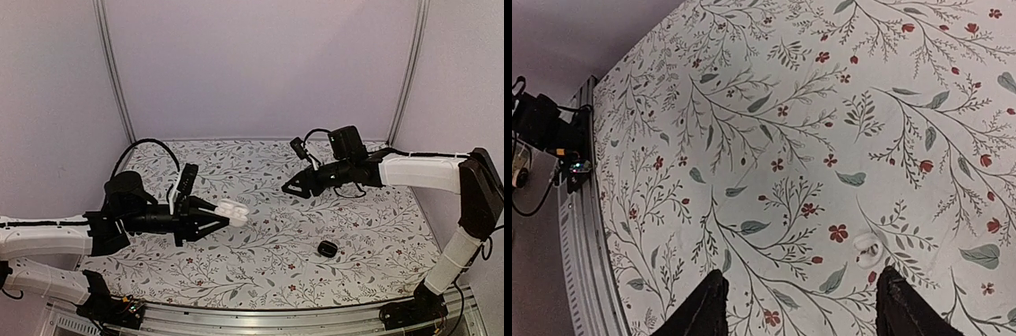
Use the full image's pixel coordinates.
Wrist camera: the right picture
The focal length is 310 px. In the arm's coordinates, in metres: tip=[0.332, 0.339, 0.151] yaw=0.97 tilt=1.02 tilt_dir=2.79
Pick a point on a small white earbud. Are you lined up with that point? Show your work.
Small white earbud: pixel (867, 249)
Where the gripper would land, going straight down: (872, 282)
Offset right in the picture ≈ -0.002 m
Offset up in the picture ≈ 0.026 m
Picture right, in the arm's axes = (cos(yaw), sin(yaw)) = (cos(0.97), sin(0.97)) = (0.565, 0.825)
Picture up, in the arm's axes = (-sin(yaw), cos(yaw)) = (-0.825, 0.565)
Move = offset right × picture right + offset up × picture up = -0.002 × (0.565, 0.825) + 0.026 × (-0.825, 0.565) = (-0.023, 0.013) m
Target = tip + move = (0.332, 0.339) + (-0.023, 0.013) = (0.309, 0.352) m
Distance to move = √((-0.023)² + 0.013²) = 0.026 m
Lined up (within 0.02 m)? 0.026 ≥ 0.02, so no
